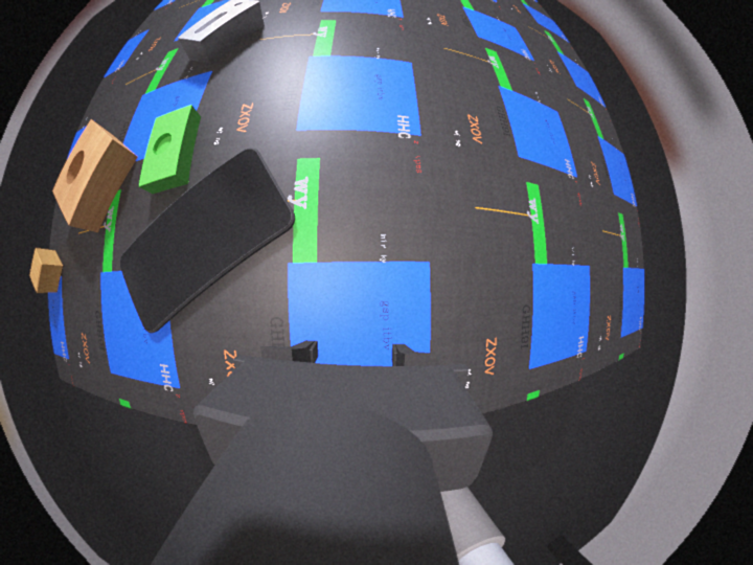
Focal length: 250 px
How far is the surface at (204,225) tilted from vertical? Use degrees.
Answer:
90
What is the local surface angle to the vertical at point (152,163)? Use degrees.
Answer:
90
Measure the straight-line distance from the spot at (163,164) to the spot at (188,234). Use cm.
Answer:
7
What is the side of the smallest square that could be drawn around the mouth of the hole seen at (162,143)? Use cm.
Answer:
2
